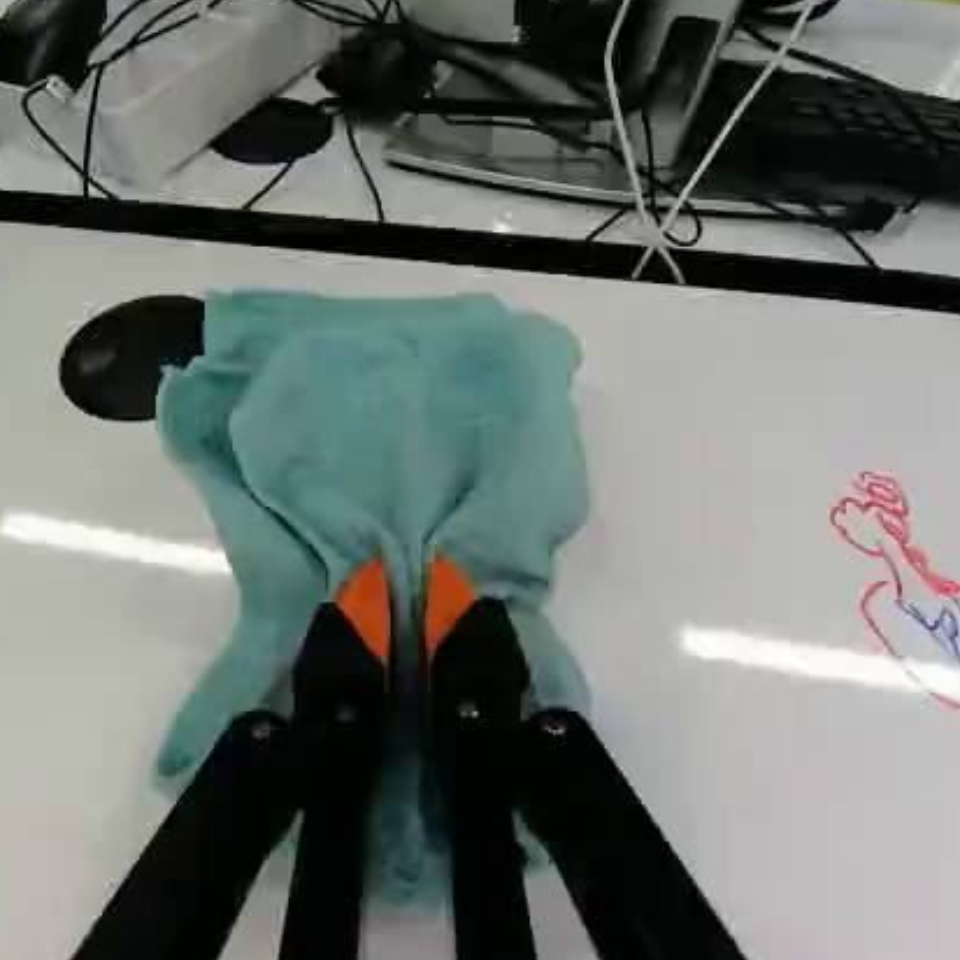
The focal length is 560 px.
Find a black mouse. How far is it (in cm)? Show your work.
Pixel: (47, 33)
Endpoints: (4, 11), (96, 44)
Size in pixels = sqrt((96 - 4)^2 + (44 - 11)^2) = 98 px
Real size: about 6.5 cm
Depth = focal length * real size / size in pixels = 560 * 6.5 / 98 = 37.1 cm
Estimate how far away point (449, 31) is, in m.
0.43
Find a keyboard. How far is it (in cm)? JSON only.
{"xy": [837, 131], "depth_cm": 33.6}
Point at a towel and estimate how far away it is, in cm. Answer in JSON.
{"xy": [347, 433], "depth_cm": 23.7}
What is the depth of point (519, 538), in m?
0.21
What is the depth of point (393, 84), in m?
0.38
